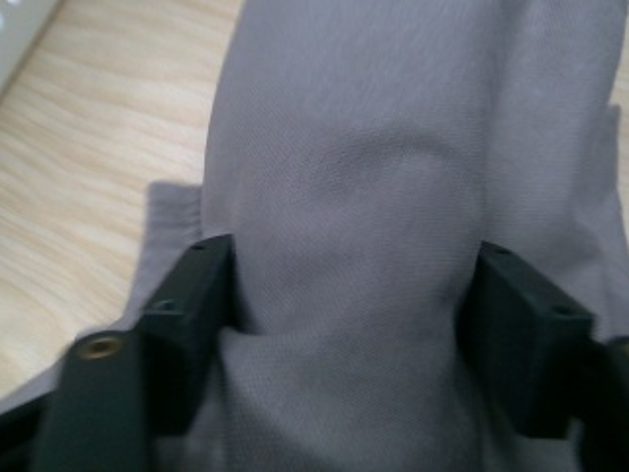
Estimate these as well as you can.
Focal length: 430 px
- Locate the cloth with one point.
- <358, 197>
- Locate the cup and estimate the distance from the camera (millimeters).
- I'd need a view that shows the cup, and this one doesn't.
